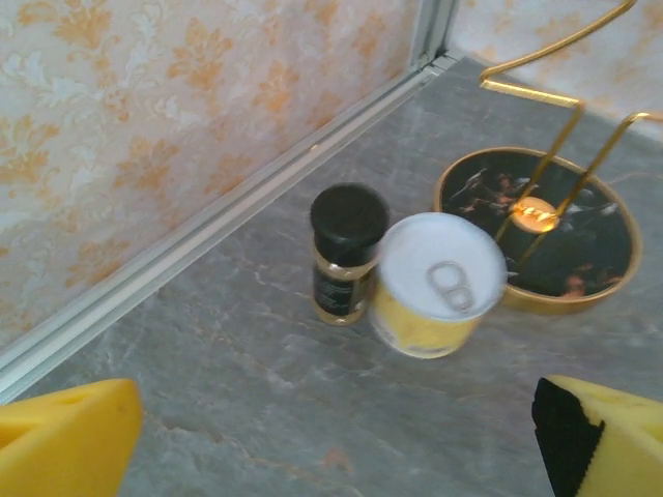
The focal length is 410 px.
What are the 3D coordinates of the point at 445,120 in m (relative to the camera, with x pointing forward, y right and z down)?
(0.416, 0.122, -0.132)

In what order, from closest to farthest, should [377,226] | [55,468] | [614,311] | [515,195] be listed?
[55,468]
[377,226]
[614,311]
[515,195]

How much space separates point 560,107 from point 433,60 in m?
0.165

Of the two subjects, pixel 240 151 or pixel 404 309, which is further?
pixel 240 151

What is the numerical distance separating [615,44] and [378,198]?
1.256 feet

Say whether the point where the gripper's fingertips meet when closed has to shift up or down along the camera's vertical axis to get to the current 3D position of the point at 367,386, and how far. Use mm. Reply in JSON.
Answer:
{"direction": "down", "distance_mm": 53}

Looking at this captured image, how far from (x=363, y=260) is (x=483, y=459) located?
139 mm

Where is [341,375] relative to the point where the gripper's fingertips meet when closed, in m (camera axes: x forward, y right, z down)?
(0.170, 0.008, 0.047)

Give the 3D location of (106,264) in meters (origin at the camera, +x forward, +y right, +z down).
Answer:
(0.349, -0.190, 0.013)

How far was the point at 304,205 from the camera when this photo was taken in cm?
34.7

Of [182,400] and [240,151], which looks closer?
[182,400]

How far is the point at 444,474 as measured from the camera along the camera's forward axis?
23.2cm

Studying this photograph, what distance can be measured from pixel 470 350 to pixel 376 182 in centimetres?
16.5

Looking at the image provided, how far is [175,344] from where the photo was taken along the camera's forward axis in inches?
10.77

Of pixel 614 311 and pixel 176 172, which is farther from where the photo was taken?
pixel 176 172

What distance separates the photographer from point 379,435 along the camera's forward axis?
0.243m

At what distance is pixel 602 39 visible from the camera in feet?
1.378

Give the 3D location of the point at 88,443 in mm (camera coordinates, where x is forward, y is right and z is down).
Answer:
(79, -46, 38)

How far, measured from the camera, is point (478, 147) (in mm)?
393

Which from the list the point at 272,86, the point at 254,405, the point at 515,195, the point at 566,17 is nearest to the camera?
the point at 254,405

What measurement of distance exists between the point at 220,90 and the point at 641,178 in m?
0.388

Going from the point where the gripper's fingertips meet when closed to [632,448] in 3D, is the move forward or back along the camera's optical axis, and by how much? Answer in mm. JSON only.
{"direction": "back", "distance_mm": 31}

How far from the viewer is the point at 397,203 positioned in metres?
0.350

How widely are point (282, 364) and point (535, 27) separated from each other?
18.07 inches

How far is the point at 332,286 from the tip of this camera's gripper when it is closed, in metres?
0.148

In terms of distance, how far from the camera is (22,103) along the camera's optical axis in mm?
231

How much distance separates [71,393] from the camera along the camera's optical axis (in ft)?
0.279
